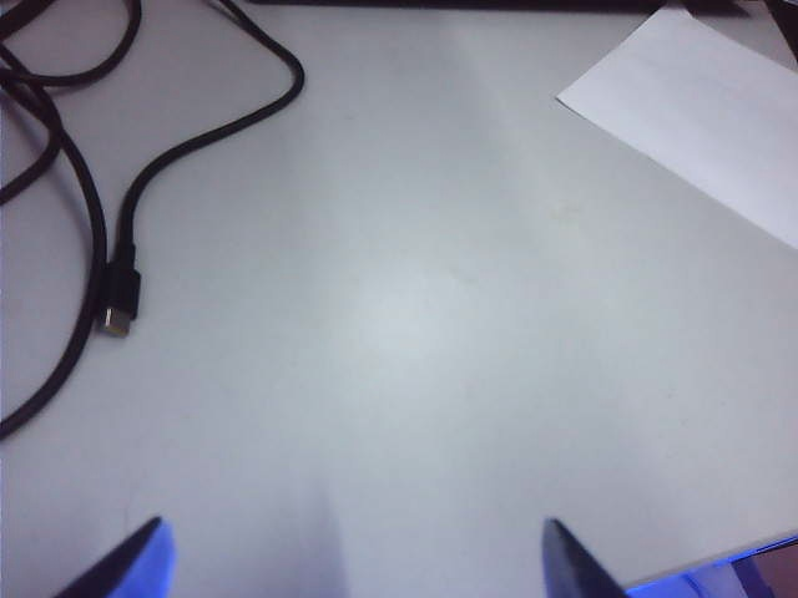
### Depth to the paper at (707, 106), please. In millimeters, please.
About 350 mm

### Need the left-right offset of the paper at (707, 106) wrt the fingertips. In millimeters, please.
Right 189 mm

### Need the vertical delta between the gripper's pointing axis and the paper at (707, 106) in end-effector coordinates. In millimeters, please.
Up 14 mm

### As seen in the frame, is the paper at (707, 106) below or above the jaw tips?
Above

